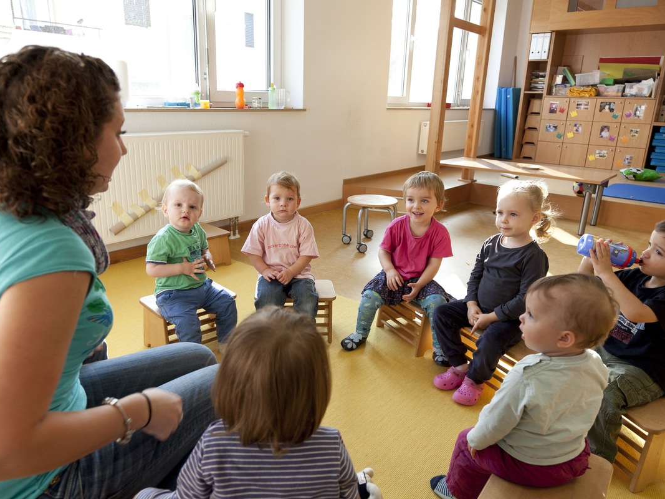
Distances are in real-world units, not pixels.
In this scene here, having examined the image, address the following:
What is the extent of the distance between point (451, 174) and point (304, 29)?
2.97m

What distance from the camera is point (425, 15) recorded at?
5.92 m

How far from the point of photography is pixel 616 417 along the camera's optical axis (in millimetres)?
1394

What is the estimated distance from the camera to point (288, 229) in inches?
86.9

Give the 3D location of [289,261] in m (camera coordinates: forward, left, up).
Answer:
(2.22, 0.20, -0.05)

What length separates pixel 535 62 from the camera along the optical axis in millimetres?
6732

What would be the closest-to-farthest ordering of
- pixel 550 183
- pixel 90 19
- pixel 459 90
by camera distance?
pixel 90 19, pixel 550 183, pixel 459 90

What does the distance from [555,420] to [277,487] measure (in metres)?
0.68

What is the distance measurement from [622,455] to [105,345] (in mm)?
1560

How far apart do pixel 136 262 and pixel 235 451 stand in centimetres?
271

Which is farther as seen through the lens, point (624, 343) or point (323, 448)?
point (624, 343)

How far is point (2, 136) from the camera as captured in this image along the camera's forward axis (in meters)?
0.63

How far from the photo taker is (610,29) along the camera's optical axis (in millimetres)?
6235

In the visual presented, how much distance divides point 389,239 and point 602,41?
597 cm

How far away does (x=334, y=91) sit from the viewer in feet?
14.2

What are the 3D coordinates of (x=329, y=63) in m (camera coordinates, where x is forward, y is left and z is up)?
(4.18, 0.03, 1.64)

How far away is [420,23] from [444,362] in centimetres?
508

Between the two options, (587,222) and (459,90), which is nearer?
(587,222)

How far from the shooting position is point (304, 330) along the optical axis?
73cm

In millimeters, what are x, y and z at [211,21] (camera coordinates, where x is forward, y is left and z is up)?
(3416, 875, 1648)

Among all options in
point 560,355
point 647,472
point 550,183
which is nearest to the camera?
point 560,355

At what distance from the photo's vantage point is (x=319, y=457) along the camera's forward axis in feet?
2.49

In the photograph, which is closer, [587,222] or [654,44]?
[587,222]
